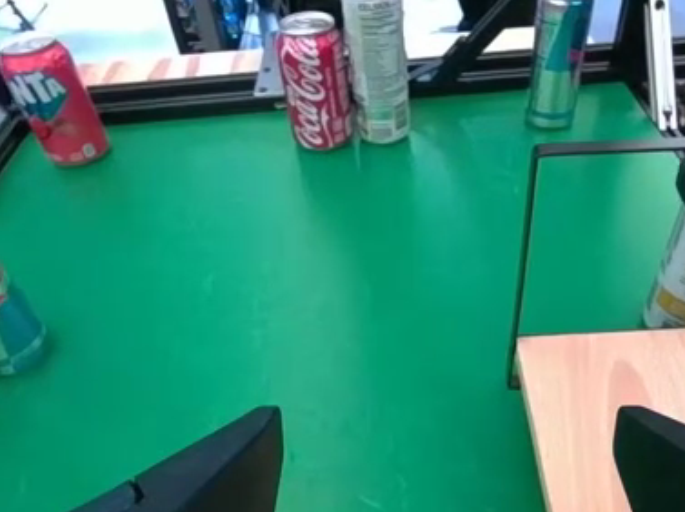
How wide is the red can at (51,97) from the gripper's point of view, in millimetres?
66 mm
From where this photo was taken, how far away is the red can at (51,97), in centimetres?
58.5 cm
